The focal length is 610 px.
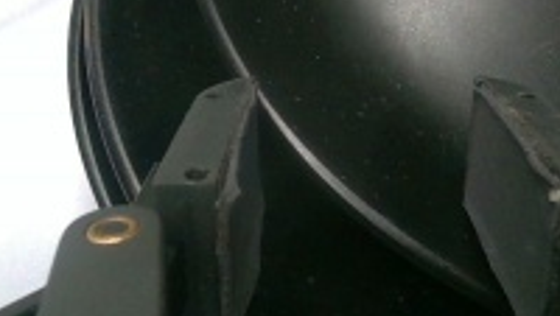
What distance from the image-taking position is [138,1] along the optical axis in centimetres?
11.7

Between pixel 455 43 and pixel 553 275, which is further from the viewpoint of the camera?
pixel 455 43

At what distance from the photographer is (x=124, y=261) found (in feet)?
0.209

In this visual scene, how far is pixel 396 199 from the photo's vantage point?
0.322 feet

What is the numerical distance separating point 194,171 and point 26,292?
82 millimetres

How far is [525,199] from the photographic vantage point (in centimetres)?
7.7

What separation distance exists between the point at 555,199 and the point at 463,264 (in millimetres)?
25

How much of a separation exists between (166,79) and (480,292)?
63mm

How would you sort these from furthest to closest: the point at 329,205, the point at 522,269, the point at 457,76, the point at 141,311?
1. the point at 457,76
2. the point at 329,205
3. the point at 522,269
4. the point at 141,311

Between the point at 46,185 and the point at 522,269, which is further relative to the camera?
the point at 46,185

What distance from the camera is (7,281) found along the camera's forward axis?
5.48 inches

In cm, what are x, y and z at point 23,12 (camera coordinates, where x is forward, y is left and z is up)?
(16.7, 7.0, 4.0)

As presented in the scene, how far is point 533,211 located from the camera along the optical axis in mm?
75

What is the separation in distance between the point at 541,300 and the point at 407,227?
0.025 meters

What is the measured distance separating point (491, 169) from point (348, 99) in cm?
3.4

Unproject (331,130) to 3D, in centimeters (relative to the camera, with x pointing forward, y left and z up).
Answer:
(10.4, -0.9, 0.5)

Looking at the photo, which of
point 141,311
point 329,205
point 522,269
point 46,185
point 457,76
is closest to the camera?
point 141,311

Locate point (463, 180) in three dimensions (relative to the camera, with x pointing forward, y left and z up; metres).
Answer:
(0.105, -0.032, -0.004)

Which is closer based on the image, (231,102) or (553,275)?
(553,275)

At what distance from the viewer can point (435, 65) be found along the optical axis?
124mm

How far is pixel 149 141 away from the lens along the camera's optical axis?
106mm

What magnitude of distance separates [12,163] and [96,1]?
5.5 centimetres

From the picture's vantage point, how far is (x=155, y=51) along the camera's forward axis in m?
0.112
